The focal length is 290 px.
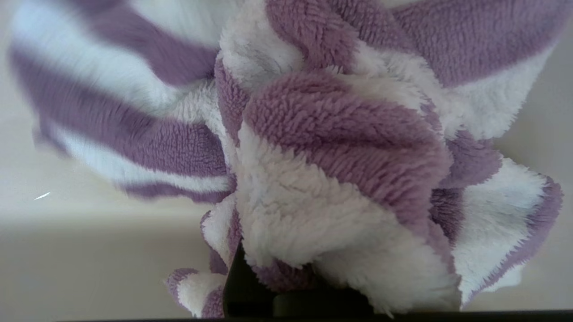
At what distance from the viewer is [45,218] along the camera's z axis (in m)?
0.180

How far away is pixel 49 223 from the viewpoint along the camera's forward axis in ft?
0.588

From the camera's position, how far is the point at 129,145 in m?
0.138

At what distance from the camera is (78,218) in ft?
0.595

